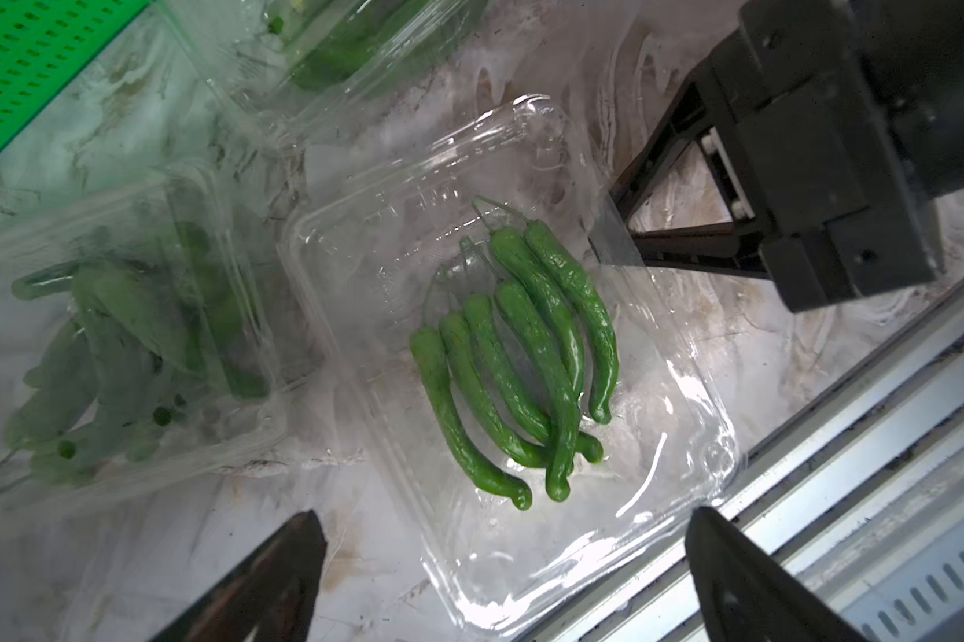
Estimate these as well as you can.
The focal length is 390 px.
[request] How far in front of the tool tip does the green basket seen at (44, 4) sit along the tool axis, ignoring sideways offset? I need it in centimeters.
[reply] Something like 18.3 cm.
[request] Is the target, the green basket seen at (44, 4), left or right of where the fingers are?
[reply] Looks like left.
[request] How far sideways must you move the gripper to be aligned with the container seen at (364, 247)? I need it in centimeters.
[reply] It's 8.5 cm left.
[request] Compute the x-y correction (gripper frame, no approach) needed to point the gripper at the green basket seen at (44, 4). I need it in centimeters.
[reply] It's 23.7 cm left and 12.8 cm up.
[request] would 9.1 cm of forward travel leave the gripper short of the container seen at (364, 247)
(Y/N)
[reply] Y
